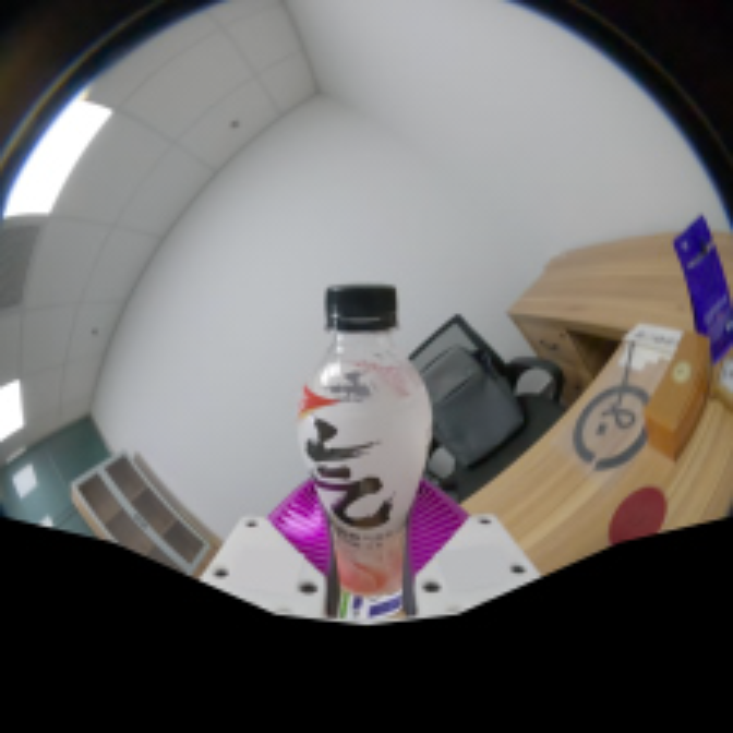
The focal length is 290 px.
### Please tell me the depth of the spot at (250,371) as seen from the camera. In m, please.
It's 1.61 m away.

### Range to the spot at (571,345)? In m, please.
It's 0.74 m away.

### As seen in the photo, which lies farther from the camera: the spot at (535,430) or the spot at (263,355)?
My answer is the spot at (263,355).

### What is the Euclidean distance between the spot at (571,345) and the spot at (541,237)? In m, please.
0.72 m

